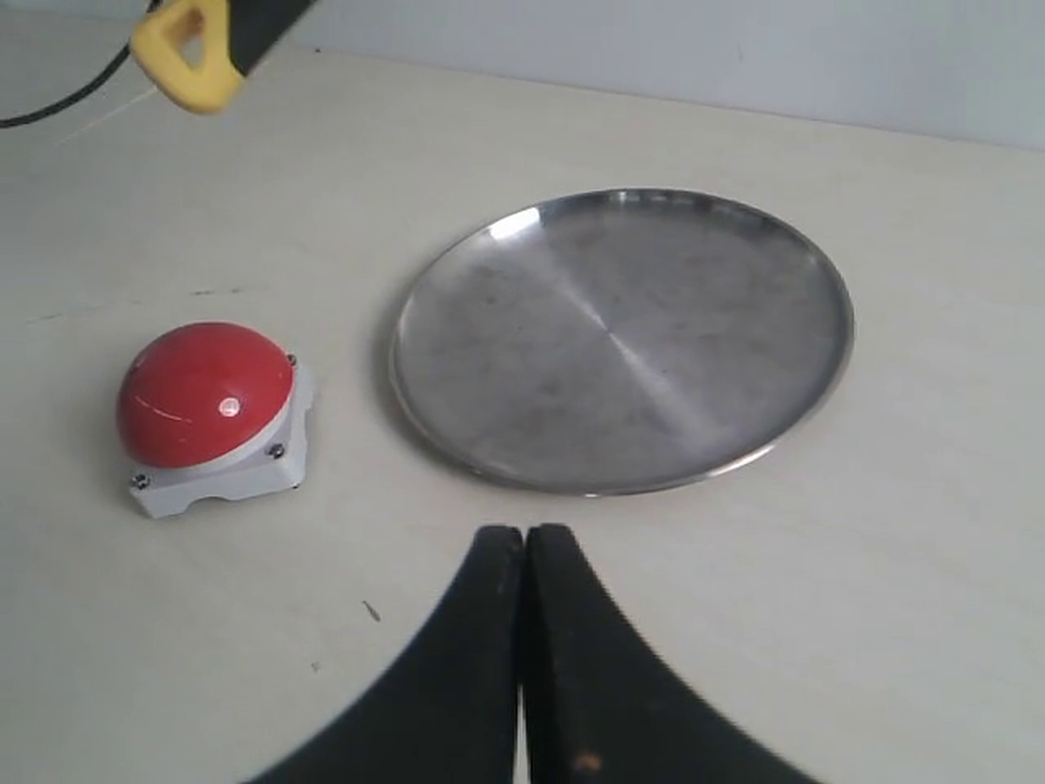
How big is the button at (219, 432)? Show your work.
Actual size ~ 9.0 cm
Edges: (198, 322), (233, 500)
Apparent size = sqrt((233 - 198)**2 + (500 - 322)**2) = 181 px
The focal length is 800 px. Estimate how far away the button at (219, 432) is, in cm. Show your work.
Depth = focal length * actual size / apparent size = 800 * 9.0 / 181 = 39.8 cm
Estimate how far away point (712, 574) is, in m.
0.348
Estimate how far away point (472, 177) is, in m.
0.616
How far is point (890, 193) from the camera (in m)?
0.516
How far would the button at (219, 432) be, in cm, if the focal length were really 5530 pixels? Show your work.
Depth = focal length * actual size / apparent size = 5530 * 9.0 / 181 = 275.0 cm
